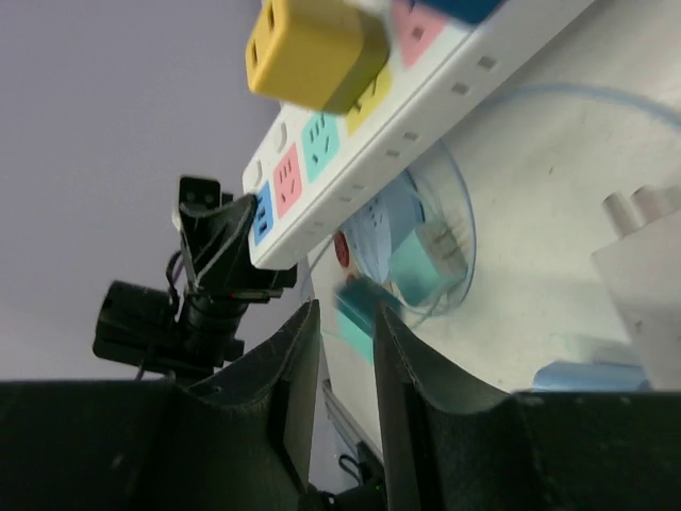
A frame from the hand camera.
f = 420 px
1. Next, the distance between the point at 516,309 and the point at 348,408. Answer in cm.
Around 47.5 centimeters.
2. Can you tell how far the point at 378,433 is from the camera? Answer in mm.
Around 527 millimeters.
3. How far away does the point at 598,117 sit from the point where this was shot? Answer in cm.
Around 16.1 centimeters.
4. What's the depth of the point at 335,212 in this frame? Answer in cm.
Around 22.8 centimeters.
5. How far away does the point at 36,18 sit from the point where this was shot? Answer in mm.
Around 594 millimeters.
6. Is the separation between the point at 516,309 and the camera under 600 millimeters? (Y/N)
Y.
